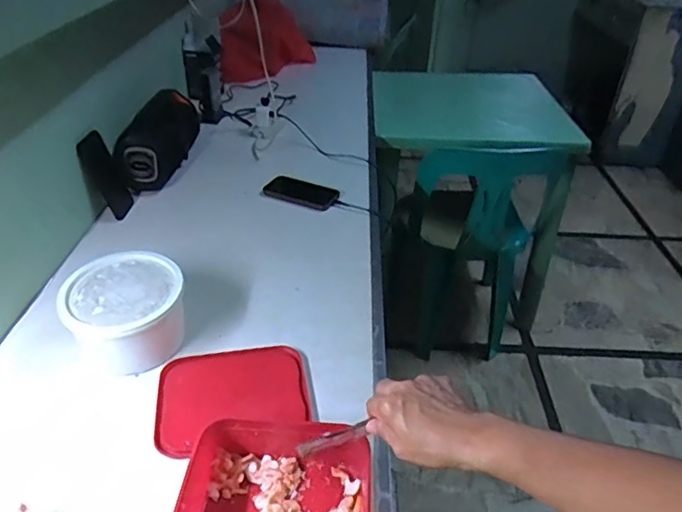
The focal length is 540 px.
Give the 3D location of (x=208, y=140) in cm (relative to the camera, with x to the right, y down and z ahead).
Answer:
(-33.9, -29.7, 138.3)

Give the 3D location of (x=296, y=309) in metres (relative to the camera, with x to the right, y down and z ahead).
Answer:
(-0.074, 0.088, 0.896)

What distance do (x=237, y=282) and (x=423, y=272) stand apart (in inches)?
46.52

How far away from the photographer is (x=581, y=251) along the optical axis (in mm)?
2186

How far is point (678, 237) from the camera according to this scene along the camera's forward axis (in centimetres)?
229.3

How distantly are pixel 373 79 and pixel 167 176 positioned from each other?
91.8 cm

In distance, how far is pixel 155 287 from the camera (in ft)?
2.53

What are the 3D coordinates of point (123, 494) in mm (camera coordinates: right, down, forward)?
(-247, 271, 613)

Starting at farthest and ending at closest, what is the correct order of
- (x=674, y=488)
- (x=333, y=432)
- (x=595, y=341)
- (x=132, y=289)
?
(x=595, y=341), (x=132, y=289), (x=333, y=432), (x=674, y=488)

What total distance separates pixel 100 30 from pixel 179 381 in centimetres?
73.8

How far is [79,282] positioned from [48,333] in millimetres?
120

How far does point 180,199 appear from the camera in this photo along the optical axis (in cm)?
116.7

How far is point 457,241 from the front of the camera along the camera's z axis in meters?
1.55

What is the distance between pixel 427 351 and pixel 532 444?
1368 millimetres

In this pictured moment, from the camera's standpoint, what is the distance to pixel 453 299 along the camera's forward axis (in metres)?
2.04

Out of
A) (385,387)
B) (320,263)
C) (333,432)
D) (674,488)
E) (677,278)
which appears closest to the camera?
(674,488)

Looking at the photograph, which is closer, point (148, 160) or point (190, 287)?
point (190, 287)

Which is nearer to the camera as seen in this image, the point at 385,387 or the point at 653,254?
the point at 385,387

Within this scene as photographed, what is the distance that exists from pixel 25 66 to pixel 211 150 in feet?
1.68

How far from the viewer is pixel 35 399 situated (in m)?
0.72

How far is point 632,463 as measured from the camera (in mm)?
393

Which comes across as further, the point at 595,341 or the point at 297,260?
the point at 595,341

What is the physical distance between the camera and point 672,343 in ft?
5.91
